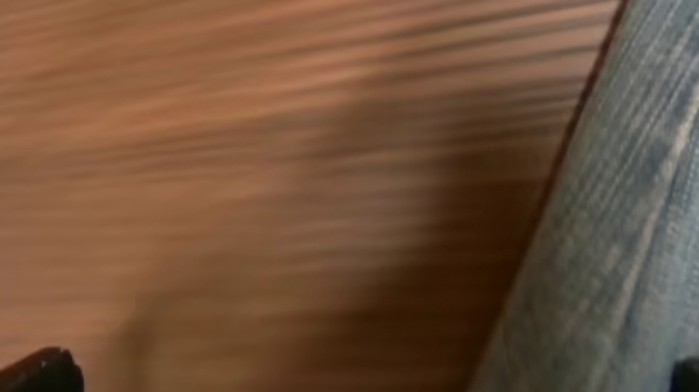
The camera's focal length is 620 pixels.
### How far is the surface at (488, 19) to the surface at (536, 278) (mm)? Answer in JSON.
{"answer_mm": 47}

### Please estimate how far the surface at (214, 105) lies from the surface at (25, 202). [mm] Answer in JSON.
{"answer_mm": 51}

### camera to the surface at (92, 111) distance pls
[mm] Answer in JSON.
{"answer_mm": 136}

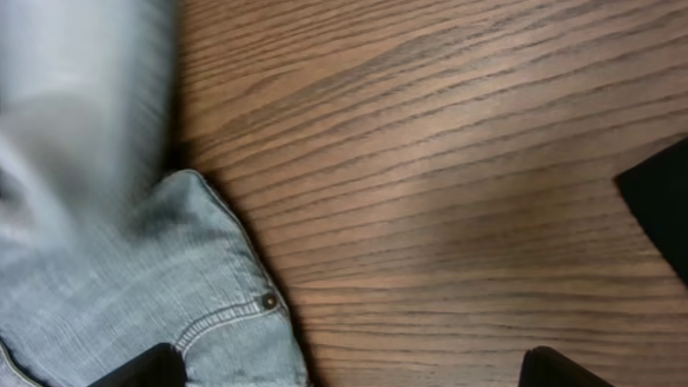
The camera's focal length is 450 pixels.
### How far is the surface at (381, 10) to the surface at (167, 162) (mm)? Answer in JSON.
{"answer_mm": 158}

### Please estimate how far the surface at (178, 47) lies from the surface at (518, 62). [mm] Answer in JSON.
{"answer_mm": 191}

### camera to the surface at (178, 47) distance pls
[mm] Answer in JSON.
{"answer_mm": 269}

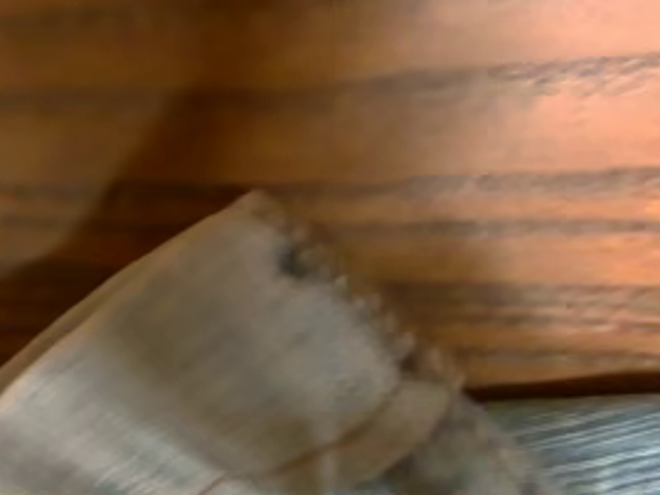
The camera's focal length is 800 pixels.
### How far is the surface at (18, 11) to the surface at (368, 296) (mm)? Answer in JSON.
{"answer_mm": 57}

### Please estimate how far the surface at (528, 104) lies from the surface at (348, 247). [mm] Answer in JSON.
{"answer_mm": 30}

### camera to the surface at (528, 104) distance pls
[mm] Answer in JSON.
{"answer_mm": 102}

